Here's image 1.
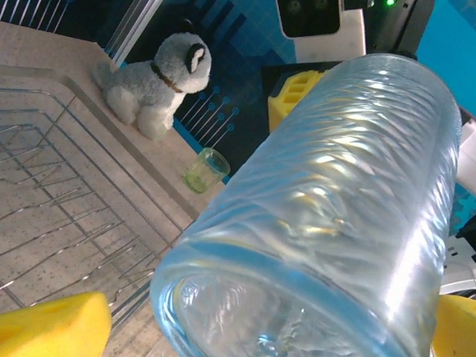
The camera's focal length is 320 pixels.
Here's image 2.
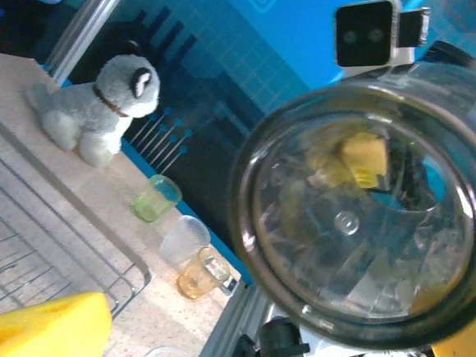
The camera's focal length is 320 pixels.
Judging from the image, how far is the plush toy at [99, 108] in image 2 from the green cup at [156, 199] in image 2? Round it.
8 inches

